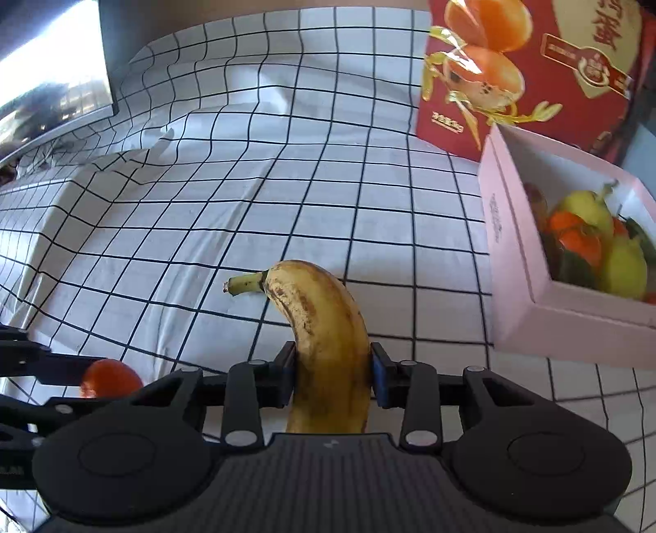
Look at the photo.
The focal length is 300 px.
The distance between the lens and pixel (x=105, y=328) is 0.186 metres.
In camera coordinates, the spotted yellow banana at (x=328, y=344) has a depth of 0.119 metres.
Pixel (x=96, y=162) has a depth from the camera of 0.289 metres.
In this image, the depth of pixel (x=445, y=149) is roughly 0.315 metres.
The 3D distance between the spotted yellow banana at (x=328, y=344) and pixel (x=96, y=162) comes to 0.387 metres.
